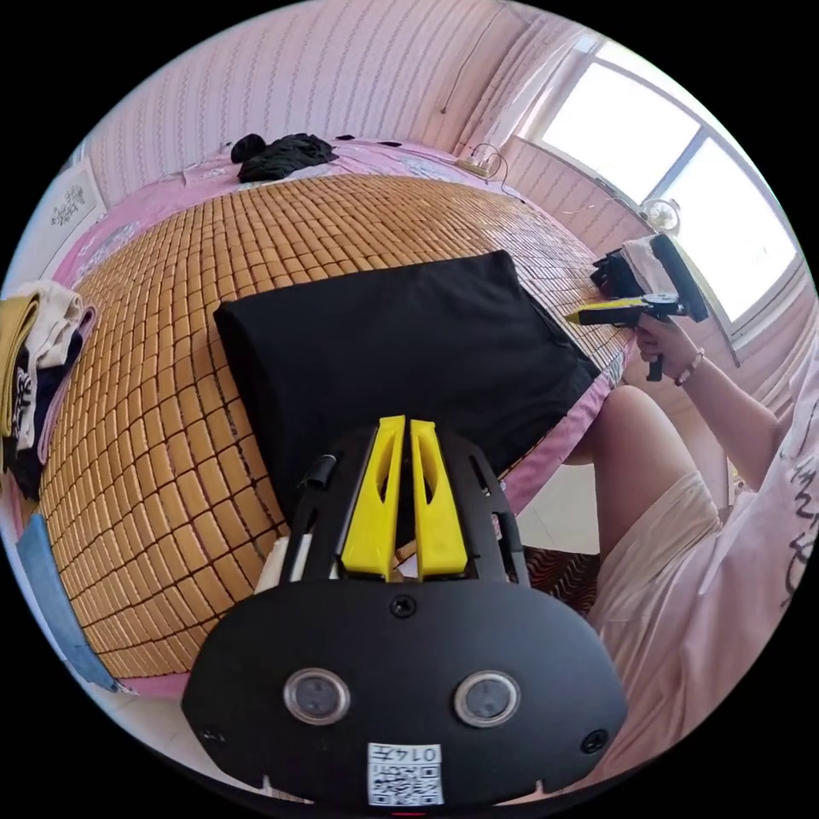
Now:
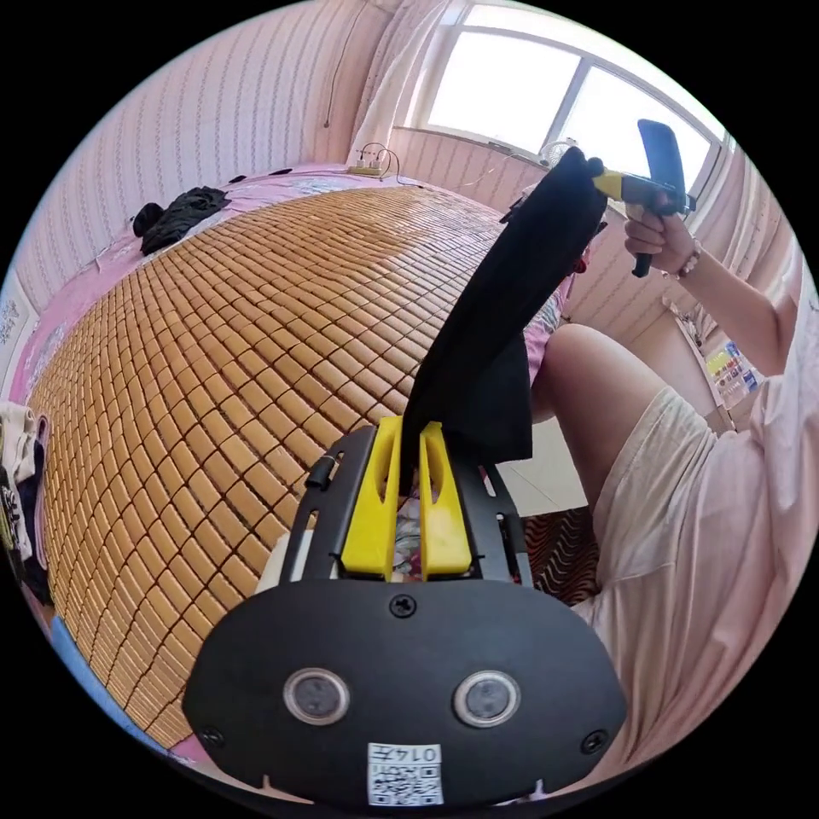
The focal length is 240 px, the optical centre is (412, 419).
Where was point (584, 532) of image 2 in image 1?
[587, 577]
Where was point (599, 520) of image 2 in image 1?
[606, 569]
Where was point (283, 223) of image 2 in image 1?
[394, 197]
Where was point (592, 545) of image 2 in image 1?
[591, 590]
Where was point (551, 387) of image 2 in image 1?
[599, 439]
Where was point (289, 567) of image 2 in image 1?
on the gripper
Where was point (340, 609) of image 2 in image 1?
on the gripper
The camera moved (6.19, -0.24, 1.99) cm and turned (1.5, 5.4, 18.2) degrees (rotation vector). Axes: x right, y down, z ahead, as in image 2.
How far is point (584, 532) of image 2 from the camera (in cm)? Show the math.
In image 1: (587, 577)
Lens distortion: too large to triangulate
Estimated depth ≈ 26.0 cm
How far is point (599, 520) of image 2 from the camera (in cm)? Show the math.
In image 1: (606, 569)
Lens distortion: too large to triangulate
Estimated depth ≈ 22.0 cm
